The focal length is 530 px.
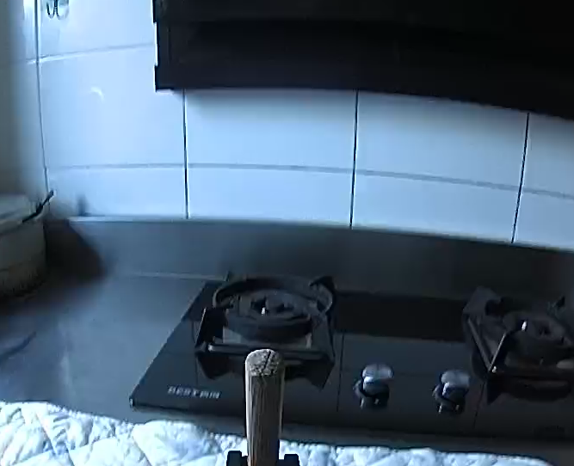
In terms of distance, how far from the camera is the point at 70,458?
1.620 ft

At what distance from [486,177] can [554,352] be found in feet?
1.218

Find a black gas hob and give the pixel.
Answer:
(393,353)

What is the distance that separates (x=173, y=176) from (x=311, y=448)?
26.41 inches

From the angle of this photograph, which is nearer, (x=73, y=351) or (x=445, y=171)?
(x=73, y=351)

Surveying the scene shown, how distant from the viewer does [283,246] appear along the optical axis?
3.381 feet

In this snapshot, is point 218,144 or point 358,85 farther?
point 218,144

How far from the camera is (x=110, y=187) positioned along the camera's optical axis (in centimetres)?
106.7

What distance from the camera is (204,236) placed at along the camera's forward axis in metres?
1.045

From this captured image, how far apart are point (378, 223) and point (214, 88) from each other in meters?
0.396

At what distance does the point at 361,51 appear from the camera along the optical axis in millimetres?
877

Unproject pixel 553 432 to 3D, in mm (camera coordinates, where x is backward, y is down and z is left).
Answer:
(-592, 241, -353)

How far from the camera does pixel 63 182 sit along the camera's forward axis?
1.078m

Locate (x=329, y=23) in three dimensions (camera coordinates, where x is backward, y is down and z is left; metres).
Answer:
(-0.872, -0.367, -0.076)

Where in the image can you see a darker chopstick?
(262, 430)

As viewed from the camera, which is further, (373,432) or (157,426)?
(373,432)

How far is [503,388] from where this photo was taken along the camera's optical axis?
0.694 metres

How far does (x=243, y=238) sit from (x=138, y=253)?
0.226 meters

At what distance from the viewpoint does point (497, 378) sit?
0.720m
